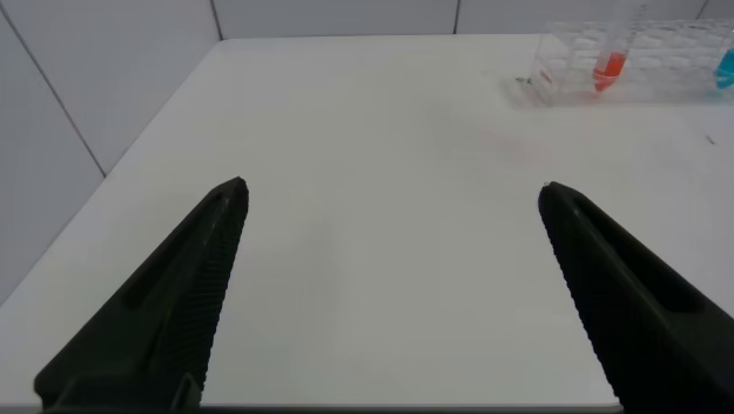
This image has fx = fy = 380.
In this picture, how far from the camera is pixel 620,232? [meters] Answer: 0.091 m.
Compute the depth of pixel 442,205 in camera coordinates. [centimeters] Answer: It's about 33.1 cm away.
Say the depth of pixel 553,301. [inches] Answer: Looks like 10.3 in.
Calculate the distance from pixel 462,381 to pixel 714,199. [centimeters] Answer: My estimate is 29.3 cm.
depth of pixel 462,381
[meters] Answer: Depth: 0.224 m.
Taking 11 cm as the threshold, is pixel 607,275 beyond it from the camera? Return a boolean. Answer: false
